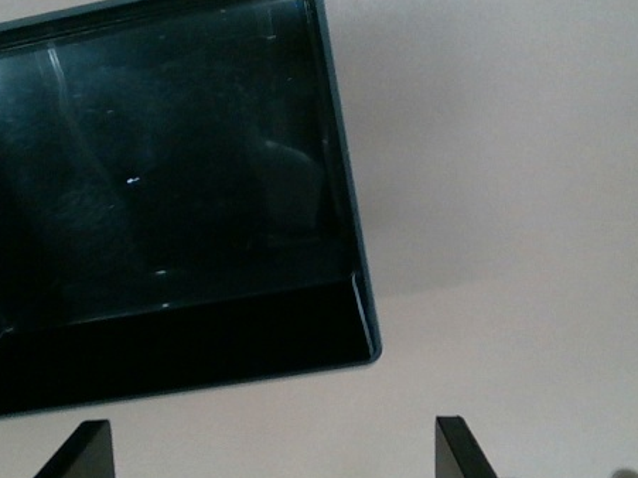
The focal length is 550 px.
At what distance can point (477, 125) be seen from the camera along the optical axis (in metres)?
0.399

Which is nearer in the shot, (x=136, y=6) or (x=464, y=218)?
(x=136, y=6)

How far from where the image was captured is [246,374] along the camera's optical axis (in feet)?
1.187

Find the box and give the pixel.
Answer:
[344, 211]

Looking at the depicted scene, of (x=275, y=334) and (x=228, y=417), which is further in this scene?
(x=228, y=417)

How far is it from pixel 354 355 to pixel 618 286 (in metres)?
0.246

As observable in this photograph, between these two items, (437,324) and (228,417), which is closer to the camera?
(437,324)

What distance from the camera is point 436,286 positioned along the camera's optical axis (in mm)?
455

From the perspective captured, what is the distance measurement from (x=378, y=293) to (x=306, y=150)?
0.136m

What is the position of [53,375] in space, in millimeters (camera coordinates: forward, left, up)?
(396, 194, -99)

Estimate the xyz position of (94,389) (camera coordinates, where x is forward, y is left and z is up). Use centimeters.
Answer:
(37.3, 15.4, -10.3)

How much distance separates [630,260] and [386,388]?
0.230m

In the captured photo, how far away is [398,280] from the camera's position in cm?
45.2

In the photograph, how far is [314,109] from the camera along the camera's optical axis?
39.2 centimetres

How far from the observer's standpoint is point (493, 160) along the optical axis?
0.410 metres

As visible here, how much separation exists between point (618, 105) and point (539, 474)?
1.173 ft

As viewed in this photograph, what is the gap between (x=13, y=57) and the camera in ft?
1.238

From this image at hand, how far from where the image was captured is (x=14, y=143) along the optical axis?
1.319 ft
